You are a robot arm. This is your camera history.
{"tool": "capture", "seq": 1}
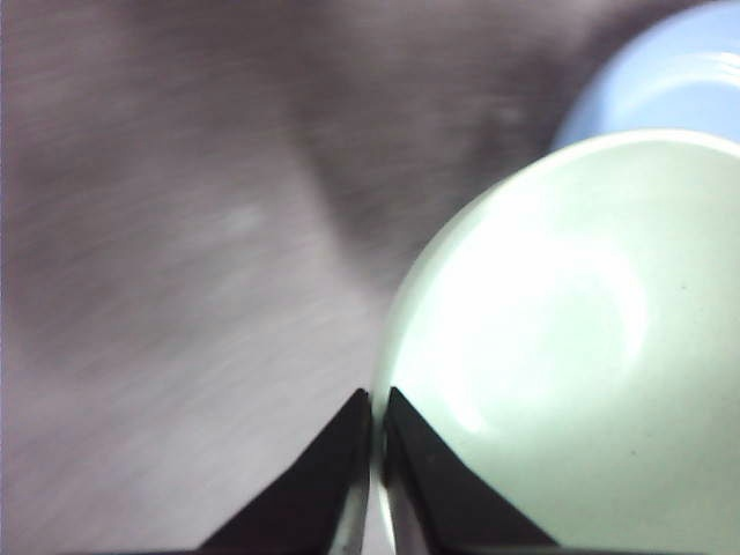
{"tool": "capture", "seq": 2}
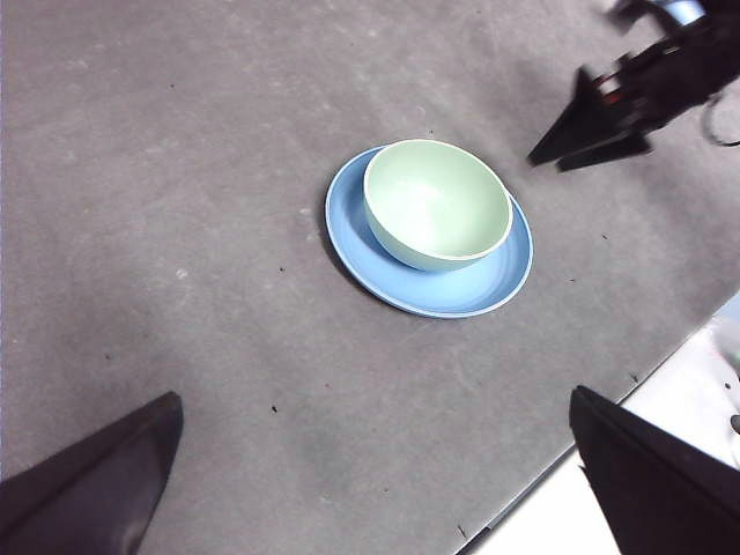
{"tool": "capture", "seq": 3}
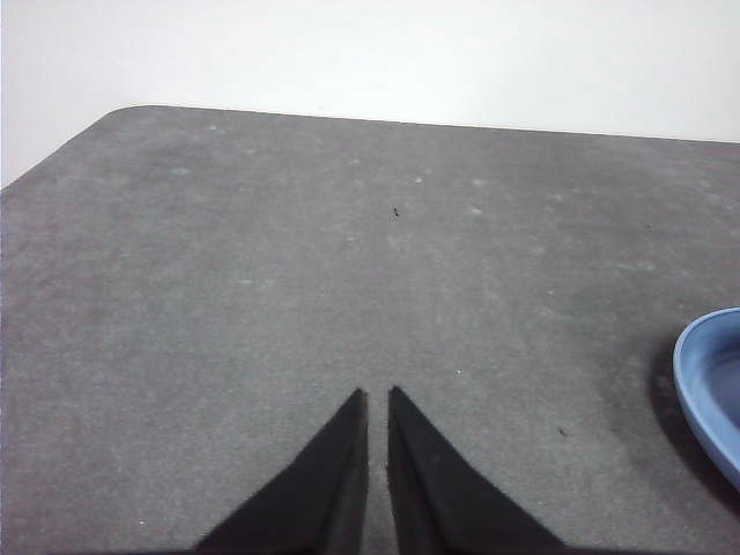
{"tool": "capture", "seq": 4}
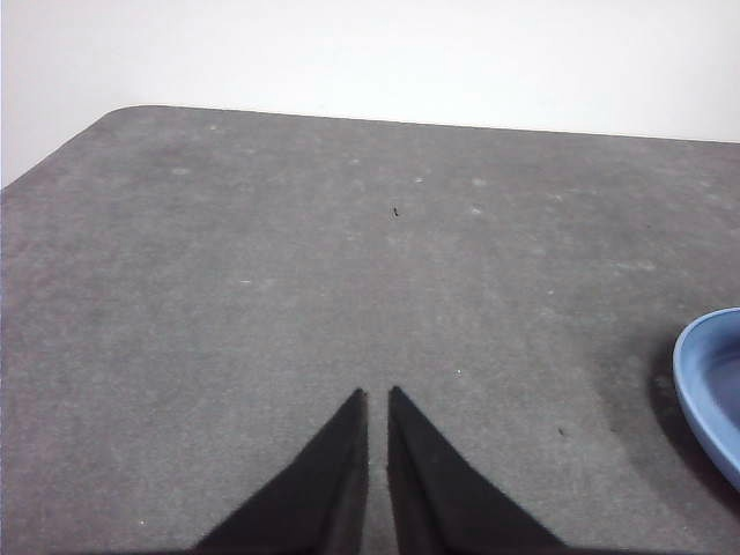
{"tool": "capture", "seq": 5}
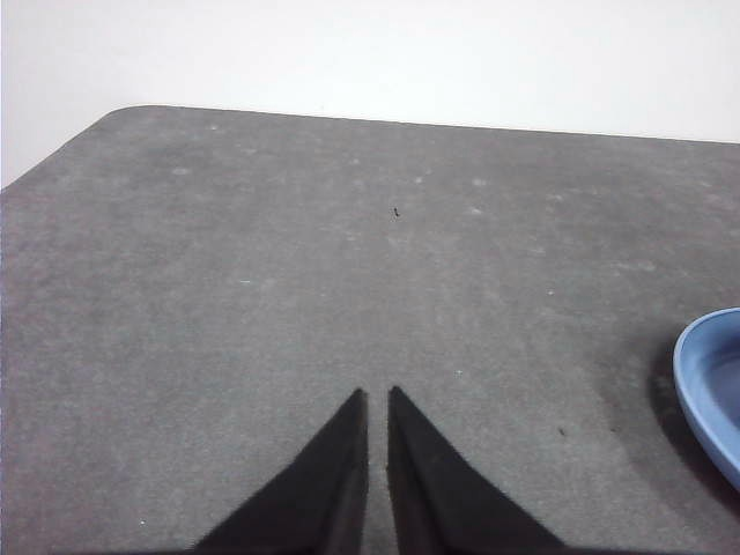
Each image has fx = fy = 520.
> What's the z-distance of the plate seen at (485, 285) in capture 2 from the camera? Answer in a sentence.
The distance between the camera and the plate seen at (485, 285) in capture 2 comes out to 483 millimeters.
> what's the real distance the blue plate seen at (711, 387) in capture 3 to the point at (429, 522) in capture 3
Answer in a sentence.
The distance from the blue plate seen at (711, 387) in capture 3 to the point at (429, 522) in capture 3 is 303 millimeters.
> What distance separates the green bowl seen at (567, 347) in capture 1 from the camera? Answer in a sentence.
The camera is separated from the green bowl seen at (567, 347) in capture 1 by 155 millimeters.
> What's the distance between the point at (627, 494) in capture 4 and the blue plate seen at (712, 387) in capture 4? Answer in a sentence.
As the crow flies, the point at (627, 494) in capture 4 to the blue plate seen at (712, 387) in capture 4 is 109 millimeters.
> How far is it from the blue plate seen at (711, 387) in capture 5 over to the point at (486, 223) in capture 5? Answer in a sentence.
In the real scene, the blue plate seen at (711, 387) in capture 5 and the point at (486, 223) in capture 5 are separated by 223 millimeters, point to point.
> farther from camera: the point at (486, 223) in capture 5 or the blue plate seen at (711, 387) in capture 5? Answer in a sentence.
Of the pair the point at (486, 223) in capture 5 and the blue plate seen at (711, 387) in capture 5, the one farther out is the point at (486, 223) in capture 5.
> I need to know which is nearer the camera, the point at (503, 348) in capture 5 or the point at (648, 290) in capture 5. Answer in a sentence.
Checking the point at (503, 348) in capture 5 against the point at (648, 290) in capture 5, the one with less depth is the point at (503, 348) in capture 5.
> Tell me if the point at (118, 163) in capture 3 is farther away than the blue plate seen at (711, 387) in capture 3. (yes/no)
yes
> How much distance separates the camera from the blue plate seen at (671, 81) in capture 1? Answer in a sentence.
The distance between the lens and the blue plate seen at (671, 81) in capture 1 is 246 millimeters.
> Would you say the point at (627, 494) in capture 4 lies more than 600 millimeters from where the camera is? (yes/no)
no
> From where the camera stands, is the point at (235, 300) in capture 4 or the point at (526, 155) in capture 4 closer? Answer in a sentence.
Between the point at (526, 155) in capture 4 and the point at (235, 300) in capture 4, the nearer to the camera turns out to be the point at (235, 300) in capture 4.
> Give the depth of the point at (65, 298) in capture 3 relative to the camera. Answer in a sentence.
The point at (65, 298) in capture 3 is at a depth of 338 millimeters.
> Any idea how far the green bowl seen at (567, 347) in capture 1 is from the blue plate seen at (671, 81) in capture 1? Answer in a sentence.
The vector from the green bowl seen at (567, 347) in capture 1 to the blue plate seen at (671, 81) in capture 1 has a length of 165 millimeters.
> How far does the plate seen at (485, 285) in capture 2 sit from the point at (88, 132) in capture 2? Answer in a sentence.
As the crow flies, the point at (88, 132) in capture 2 to the plate seen at (485, 285) in capture 2 is 388 millimeters.
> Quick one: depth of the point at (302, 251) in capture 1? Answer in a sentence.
From the lens, the point at (302, 251) in capture 1 is about 228 millimeters away.
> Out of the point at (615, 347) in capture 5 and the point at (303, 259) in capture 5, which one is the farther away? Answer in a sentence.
Comparing how far the point at (615, 347) in capture 5 and the point at (303, 259) in capture 5 are from the camera, the farther is the point at (303, 259) in capture 5.
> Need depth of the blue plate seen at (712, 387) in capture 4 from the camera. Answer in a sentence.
Measured from the camera, the blue plate seen at (712, 387) in capture 4 is 310 millimeters away.
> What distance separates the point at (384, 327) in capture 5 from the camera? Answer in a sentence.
The distance from the camera to the point at (384, 327) in capture 5 is 336 millimeters.
